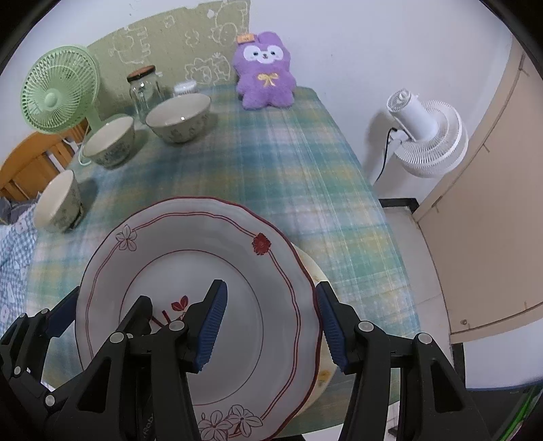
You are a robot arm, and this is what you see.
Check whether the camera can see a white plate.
Yes

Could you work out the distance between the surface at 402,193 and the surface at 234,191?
~1.168 m

